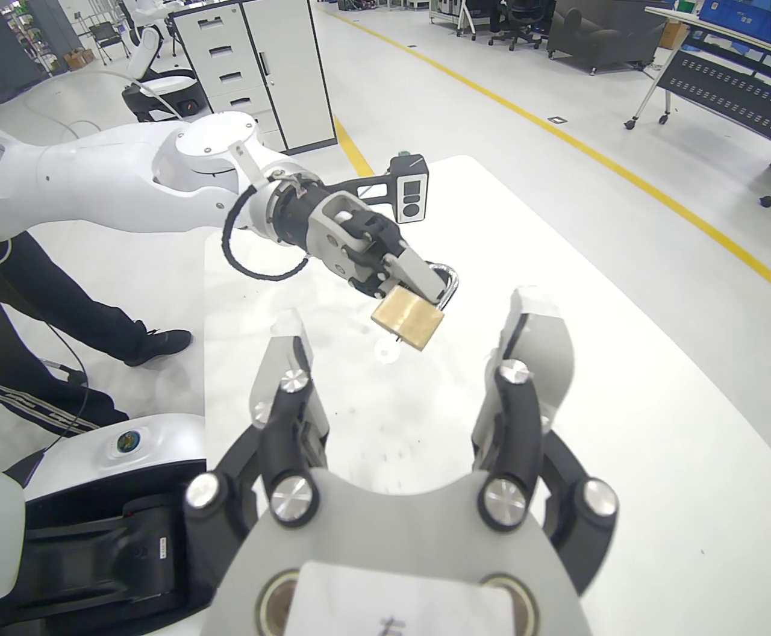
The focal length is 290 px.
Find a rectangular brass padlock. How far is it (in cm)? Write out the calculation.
Pixel: (402, 312)
Edge pixels: (383, 300), (433, 333)
Size in pixels = √((433 − 383)² + (333 − 300)²) = 60 px
Actual size ≈ 4.6 cm
Distance from the camera = focal length × actual size / size in pixels = 290 × 4.6 / 60 = 22.2 cm
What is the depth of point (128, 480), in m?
0.573
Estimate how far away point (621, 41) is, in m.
2.842
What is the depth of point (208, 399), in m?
0.367
